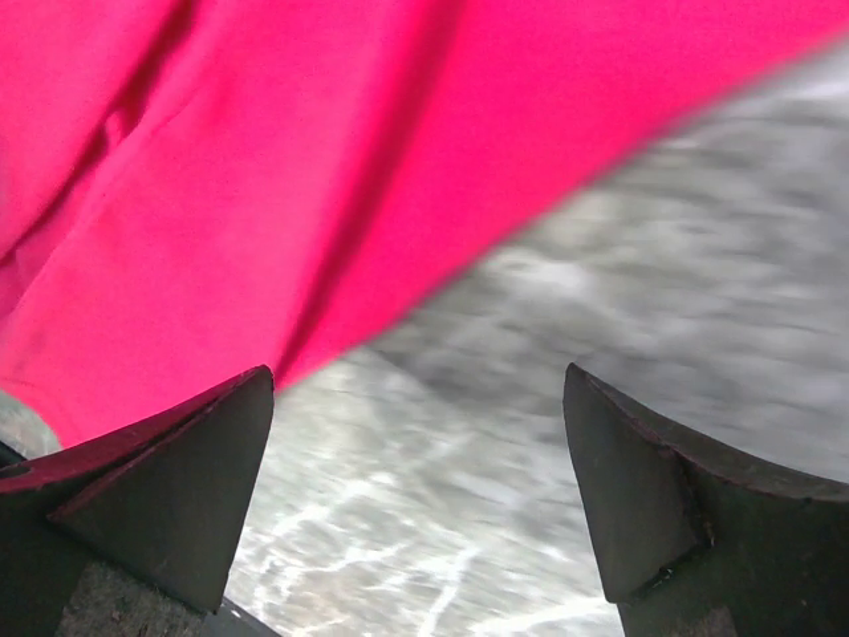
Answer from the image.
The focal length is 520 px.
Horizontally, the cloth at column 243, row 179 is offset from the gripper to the left.
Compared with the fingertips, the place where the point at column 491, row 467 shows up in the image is lower.
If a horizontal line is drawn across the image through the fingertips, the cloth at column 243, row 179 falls above it.
